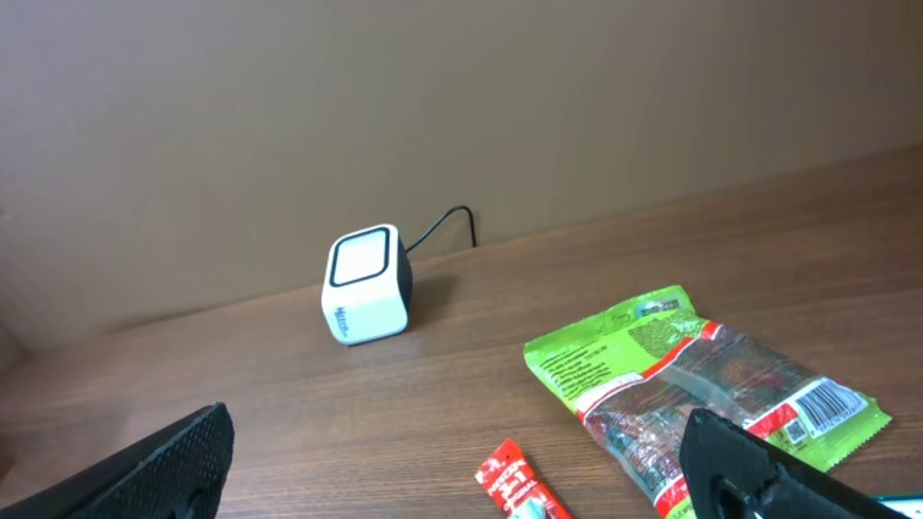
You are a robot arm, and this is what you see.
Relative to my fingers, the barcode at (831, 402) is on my right.
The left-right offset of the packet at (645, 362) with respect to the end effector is thirteen centimetres right.
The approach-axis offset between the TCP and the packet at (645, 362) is nineteen centimetres.
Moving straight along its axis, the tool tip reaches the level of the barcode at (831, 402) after thirteen centimetres.
